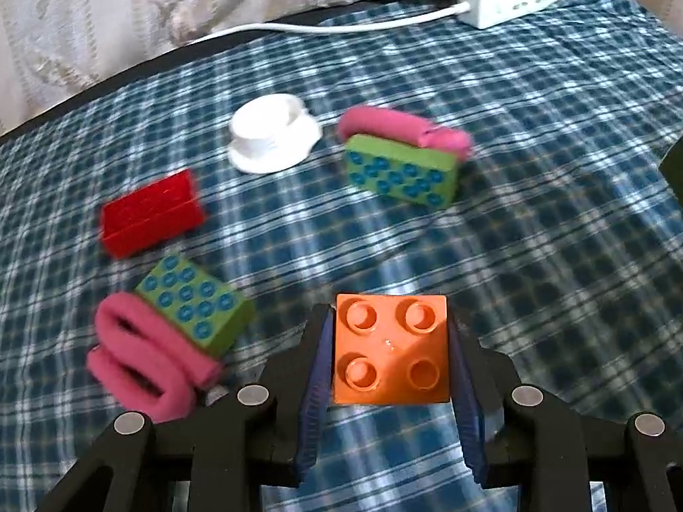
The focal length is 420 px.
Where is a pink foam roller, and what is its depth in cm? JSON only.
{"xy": [384, 122], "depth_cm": 22.9}
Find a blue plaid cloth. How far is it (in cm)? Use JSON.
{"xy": [568, 254], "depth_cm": 20.2}
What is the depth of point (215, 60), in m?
0.382
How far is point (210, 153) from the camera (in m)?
0.278
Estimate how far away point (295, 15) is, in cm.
42.0
